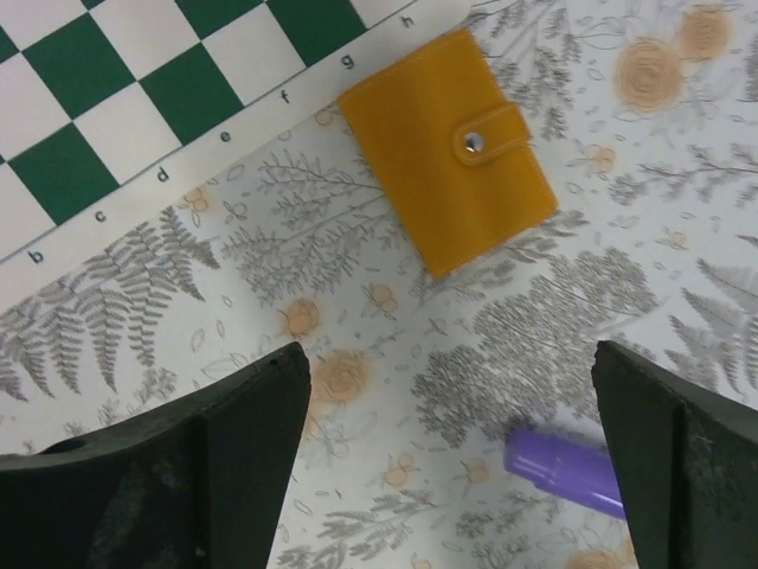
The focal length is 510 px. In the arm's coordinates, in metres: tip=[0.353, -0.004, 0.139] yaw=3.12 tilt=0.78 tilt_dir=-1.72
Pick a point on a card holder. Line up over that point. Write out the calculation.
Card holder: at (436, 123)
Spot straight below the gripper: (422, 298)
Error right in the image ≈ 0.007 m
Error up in the image ≈ 0.090 m
Image right, in the arm's axes = (cos(yaw), sin(yaw)) = (cos(3.12), sin(3.12)) = (-1.000, 0.022)
Image up, in the arm's axes = (-sin(yaw), cos(yaw)) = (-0.022, -1.000)
Move = error right × image right + error up × image up = 0.007 × (-1.000, 0.022) + 0.090 × (-0.022, -1.000) = (-0.009, -0.090) m
Target = tip + move = (0.353, -0.004) + (-0.009, -0.090) = (0.344, -0.094) m
Length of the move = √((-0.009)² + (-0.090)²) = 0.090 m
Lined up before moving (within 0.02 m)? 0.090 ≥ 0.02, so no
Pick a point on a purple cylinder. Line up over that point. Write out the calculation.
Purple cylinder: at (569, 468)
Spot straight below the gripper: (422, 298)
Error right in the image ≈ 0.077 m
Error up in the image ≈ -0.091 m
Image right, in the arm's axes = (cos(yaw), sin(yaw)) = (cos(3.12), sin(3.12)) = (-1.000, 0.022)
Image up, in the arm's axes = (-sin(yaw), cos(yaw)) = (-0.022, -1.000)
Move = error right × image right + error up × image up = 0.077 × (-1.000, 0.022) + (-0.091) × (-0.022, -1.000) = (-0.075, 0.093) m
Target = tip + move = (0.353, -0.004) + (-0.075, 0.093) = (0.278, 0.089) m
Length of the move = √((-0.075)² + 0.093²) = 0.119 m
Lined up before moving (within 0.02 m)? 0.119 ≥ 0.02, so no
